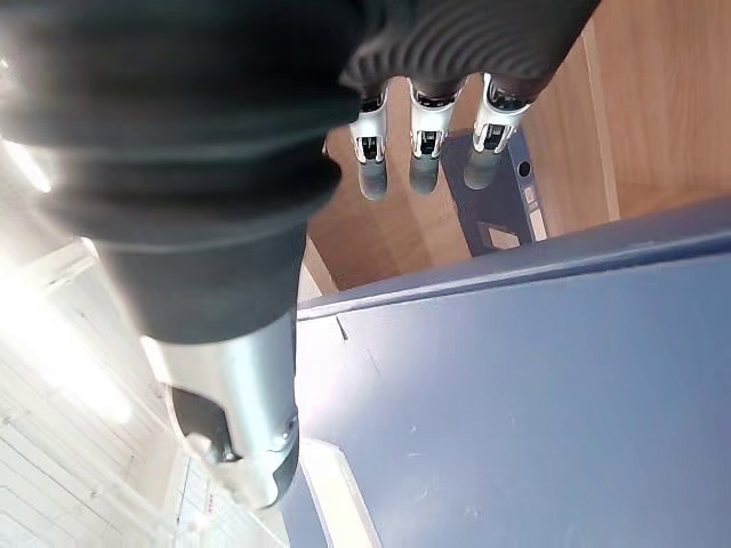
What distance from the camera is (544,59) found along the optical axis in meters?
0.072

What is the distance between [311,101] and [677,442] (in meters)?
0.098

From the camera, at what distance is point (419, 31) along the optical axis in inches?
2.44

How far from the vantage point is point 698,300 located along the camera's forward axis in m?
0.066

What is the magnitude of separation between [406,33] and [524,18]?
0.021m

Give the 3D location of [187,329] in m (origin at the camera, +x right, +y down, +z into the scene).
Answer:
(-0.028, 0.007, 0.063)

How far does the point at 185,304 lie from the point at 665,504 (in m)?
0.111

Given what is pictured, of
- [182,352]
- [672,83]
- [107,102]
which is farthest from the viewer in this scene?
[672,83]

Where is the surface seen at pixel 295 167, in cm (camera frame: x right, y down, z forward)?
(-0.8, -1.9, 5.6)

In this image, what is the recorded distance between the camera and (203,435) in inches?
2.96

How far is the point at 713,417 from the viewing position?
7.0cm

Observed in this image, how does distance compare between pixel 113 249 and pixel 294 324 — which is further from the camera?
pixel 294 324

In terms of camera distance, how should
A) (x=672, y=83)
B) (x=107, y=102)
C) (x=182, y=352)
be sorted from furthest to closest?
(x=672, y=83), (x=182, y=352), (x=107, y=102)

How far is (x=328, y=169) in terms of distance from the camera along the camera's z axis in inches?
2.39

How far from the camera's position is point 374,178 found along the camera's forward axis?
18.4 centimetres

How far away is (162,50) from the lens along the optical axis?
4.2cm

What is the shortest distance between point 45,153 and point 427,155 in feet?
0.521

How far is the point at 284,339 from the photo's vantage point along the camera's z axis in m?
0.073

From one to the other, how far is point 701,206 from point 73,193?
0.107 metres

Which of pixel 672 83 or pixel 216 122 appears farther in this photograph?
pixel 672 83

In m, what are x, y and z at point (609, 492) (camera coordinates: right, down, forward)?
(0.064, 0.050, 0.089)

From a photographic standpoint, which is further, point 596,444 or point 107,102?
point 596,444
